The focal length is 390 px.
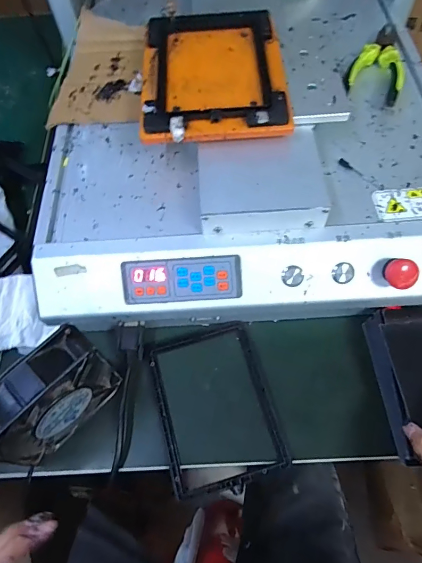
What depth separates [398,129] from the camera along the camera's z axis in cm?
44.4

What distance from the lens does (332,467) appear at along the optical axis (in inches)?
23.98

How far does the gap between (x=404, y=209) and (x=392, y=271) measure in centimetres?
7.2

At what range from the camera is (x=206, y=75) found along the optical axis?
428 millimetres

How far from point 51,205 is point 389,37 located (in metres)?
0.479

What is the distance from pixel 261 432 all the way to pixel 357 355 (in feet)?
0.455

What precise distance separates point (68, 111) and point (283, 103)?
25.9 centimetres

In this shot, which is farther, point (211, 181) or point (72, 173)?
point (72, 173)

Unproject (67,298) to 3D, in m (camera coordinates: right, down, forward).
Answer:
(-0.144, 0.016, 0.392)

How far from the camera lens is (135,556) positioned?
570 mm

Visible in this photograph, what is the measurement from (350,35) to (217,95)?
0.829 feet

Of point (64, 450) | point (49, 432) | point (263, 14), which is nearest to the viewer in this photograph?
point (49, 432)

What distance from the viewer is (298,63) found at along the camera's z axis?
0.440m

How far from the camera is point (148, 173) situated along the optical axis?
43.0 centimetres

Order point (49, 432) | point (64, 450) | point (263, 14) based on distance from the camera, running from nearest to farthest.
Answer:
point (49, 432), point (64, 450), point (263, 14)

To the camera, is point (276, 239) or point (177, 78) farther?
point (177, 78)

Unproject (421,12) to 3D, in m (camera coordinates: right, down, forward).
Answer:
(0.645, -0.823, 1.199)

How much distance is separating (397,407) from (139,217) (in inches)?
12.57

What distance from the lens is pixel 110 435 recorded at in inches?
16.65

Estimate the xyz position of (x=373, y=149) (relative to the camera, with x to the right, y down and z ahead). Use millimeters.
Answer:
(180, -146, 434)

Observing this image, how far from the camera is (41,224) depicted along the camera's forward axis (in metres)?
0.404

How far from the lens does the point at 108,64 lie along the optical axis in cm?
50.6

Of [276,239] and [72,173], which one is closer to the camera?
[276,239]
